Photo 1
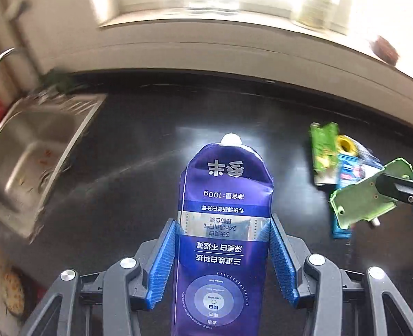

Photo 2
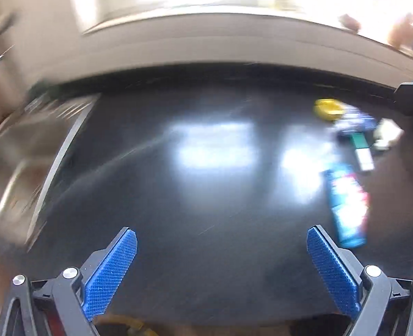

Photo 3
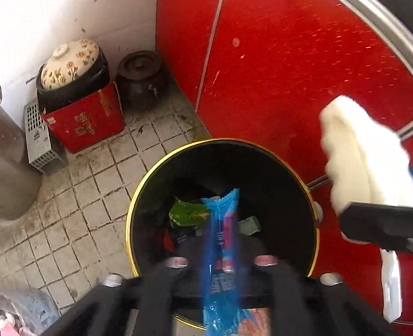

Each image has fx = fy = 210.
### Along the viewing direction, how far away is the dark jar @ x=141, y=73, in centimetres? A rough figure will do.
68

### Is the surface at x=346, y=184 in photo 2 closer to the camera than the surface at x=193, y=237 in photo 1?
Nope

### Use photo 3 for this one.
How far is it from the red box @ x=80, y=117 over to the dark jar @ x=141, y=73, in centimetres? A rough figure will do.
26

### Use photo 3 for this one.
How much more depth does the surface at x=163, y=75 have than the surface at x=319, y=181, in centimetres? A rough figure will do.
39

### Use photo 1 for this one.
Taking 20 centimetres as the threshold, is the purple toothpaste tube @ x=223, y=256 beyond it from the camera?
Nope

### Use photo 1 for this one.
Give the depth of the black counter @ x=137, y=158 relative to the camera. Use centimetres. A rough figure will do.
38

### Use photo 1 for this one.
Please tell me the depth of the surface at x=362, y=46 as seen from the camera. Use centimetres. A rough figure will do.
32

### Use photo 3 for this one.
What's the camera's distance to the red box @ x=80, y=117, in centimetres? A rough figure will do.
60

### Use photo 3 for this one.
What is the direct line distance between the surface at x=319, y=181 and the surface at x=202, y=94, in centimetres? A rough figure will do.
43

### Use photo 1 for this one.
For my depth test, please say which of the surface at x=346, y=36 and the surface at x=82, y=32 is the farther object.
surface at x=82, y=32

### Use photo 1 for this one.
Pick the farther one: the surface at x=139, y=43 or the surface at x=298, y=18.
surface at x=139, y=43

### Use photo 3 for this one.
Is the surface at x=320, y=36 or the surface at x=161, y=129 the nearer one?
surface at x=320, y=36

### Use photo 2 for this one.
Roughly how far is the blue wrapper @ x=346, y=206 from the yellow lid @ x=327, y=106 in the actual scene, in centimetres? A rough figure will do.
25

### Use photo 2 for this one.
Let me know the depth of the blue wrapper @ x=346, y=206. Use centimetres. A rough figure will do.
26

